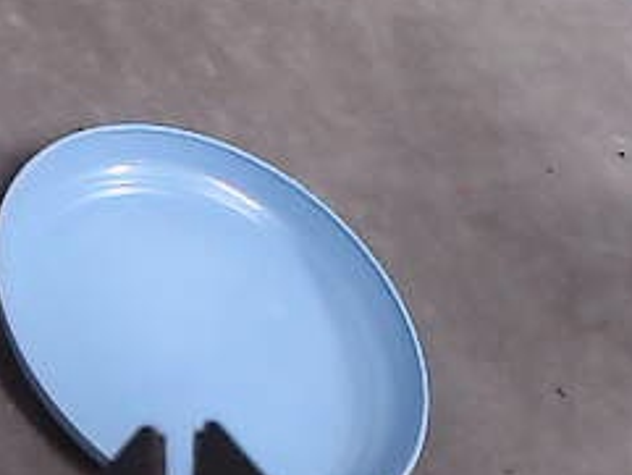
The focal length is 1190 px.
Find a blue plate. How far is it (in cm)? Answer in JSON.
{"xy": [182, 289], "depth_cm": 51.1}
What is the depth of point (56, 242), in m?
0.49
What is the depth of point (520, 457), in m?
0.55
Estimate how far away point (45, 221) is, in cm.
49.3
